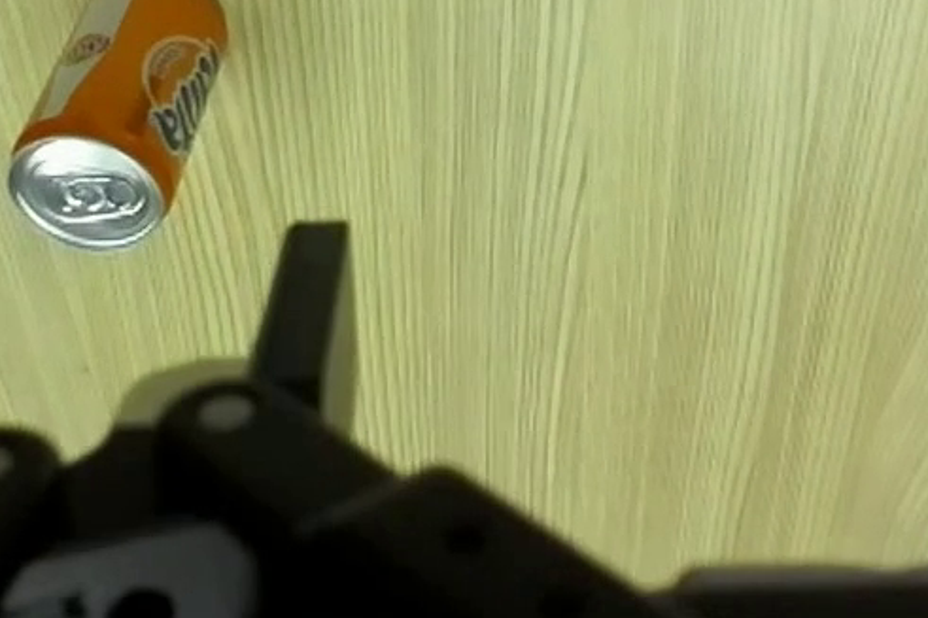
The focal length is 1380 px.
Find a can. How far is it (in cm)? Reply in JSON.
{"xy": [104, 144], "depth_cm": 46.0}
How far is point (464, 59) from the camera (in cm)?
55.5
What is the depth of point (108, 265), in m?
0.648
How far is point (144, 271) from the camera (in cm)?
64.8
